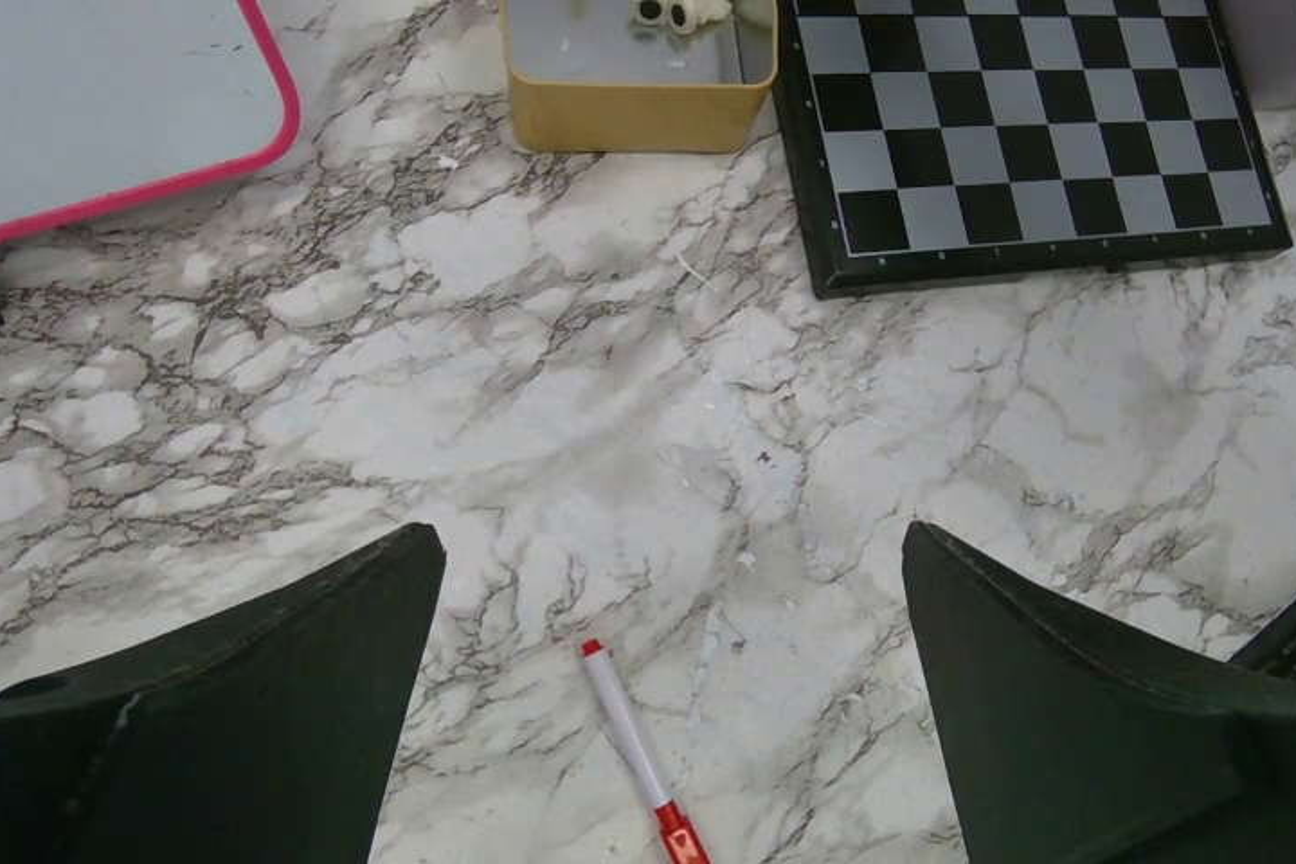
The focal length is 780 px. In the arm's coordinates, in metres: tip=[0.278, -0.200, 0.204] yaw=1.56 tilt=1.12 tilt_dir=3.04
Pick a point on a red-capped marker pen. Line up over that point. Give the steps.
Red-capped marker pen: pixel (634, 751)
Going straight down, the gripper lands at: (594, 592)
Error right in the picture ≈ 0.018 m
Error up in the picture ≈ -0.064 m
Picture right, in the arm's axes = (cos(yaw), sin(yaw)) = (cos(1.56), sin(1.56)) = (0.011, 1.000)
Picture up, in the arm's axes = (-sin(yaw), cos(yaw)) = (-1.000, 0.011)
Move = error right × picture right + error up × picture up = 0.018 × (0.011, 1.000) + (-0.064) × (-1.000, 0.011) = (0.064, 0.017) m
Goal = tip + move = (0.278, -0.200) + (0.064, 0.017) = (0.342, -0.183) m
Length of the move = √(0.064² + 0.017²) = 0.066 m
Lined up before moving (within 0.02 m)? 0.066 ≥ 0.02, so no
